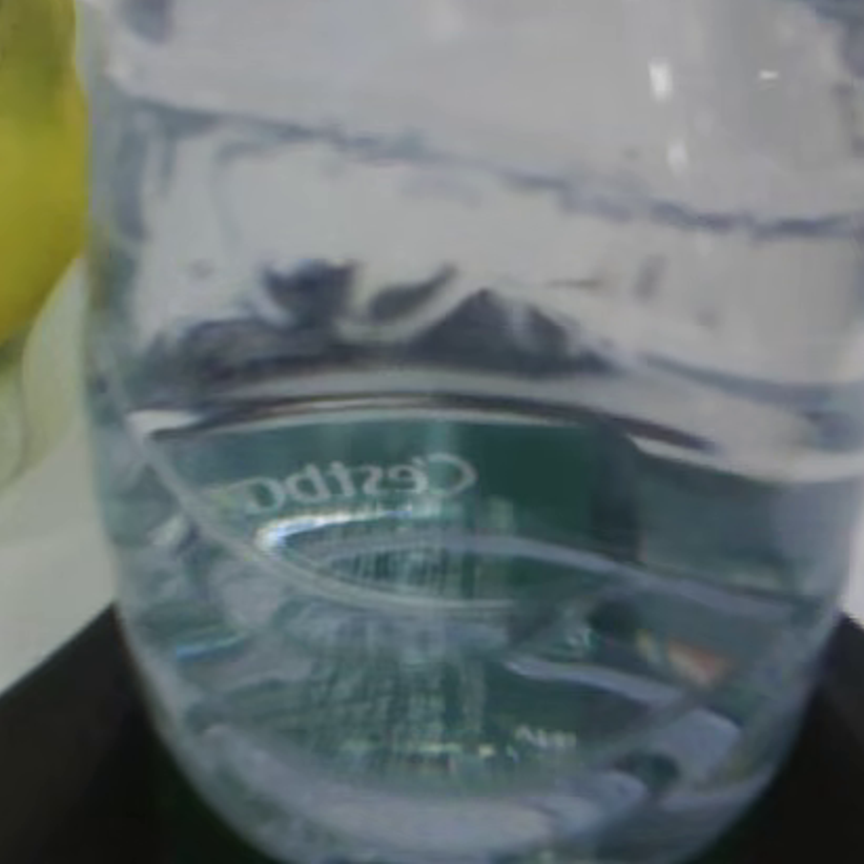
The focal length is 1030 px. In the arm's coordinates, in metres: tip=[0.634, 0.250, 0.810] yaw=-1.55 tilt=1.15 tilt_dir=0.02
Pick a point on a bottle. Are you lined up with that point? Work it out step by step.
Bottle: at (488, 383)
Spot straight below the gripper: (459, 795)
Gap right in the image ≈ 0.006 m
Gap up in the image ≈ 0.073 m
Image right, in the arm's axes = (cos(yaw), sin(yaw)) = (cos(-1.55), sin(-1.55)) = (0.021, -1.000)
Image up, in the arm's axes = (-sin(yaw), cos(yaw)) = (1.000, 0.021)
Move = gap right · image right + gap up · image up = 0.006 · (0.021, -1.000) + 0.073 · (1.000, 0.021) = (0.073, -0.004) m
Goal = tip + move = (0.634, 0.250) + (0.073, -0.004) = (0.707, 0.246) m
Length of the move = √(0.073² + (-0.004)²) = 0.073 m
Lined up (within 0.02 m)? 0.073 ≥ 0.02, so no
